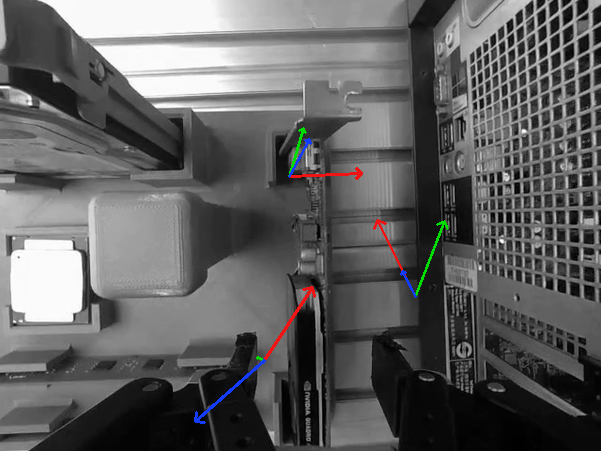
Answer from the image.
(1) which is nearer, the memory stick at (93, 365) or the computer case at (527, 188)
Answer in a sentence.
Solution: Between the memory stick at (93, 365) and the computer case at (527, 188), the one that comes first in depth is the computer case.
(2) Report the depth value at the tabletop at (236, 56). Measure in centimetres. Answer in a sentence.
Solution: From the viewpoint of this photo, the tabletop at (236, 56) is 23.8 cm away.
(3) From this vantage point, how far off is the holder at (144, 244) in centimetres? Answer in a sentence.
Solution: Judging by eye, the holder at (144, 244) is 9.6 cm from the camera.
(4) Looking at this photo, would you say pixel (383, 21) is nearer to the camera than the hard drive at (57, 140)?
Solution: No.
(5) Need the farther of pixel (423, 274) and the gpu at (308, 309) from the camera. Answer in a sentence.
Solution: Of the pair pixel (423, 274) and the gpu at (308, 309), the one farther out is pixel (423, 274).
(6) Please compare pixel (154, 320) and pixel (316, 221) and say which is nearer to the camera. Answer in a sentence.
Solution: Of pixel (154, 320) and pixel (316, 221), the lower depth value goes to pixel (316, 221).
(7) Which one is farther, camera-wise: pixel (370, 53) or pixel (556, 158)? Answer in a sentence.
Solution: Of pixel (370, 53) and pixel (556, 158), the more distant from the viewpoint is pixel (370, 53).
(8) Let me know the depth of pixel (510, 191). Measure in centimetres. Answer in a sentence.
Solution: The estimated depth of pixel (510, 191) from the camera is 16.1 cm.
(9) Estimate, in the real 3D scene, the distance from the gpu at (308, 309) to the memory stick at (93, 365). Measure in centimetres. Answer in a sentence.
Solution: The gpu at (308, 309) and the memory stick at (93, 365) are 15.1 cm apart.
